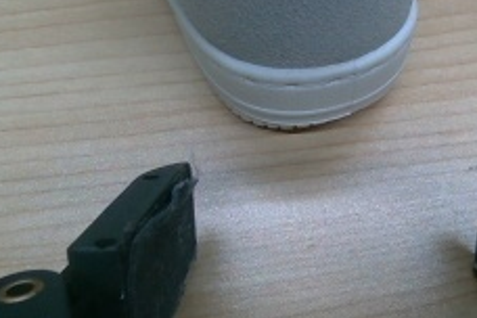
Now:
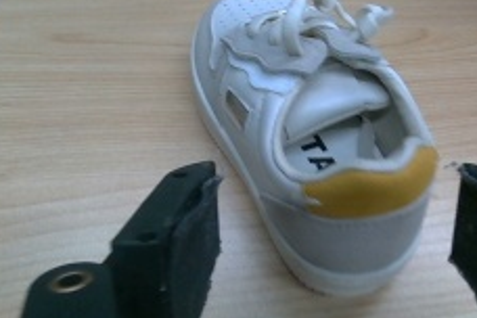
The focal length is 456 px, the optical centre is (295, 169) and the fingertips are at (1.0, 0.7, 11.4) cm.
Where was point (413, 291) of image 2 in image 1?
[414, 122]
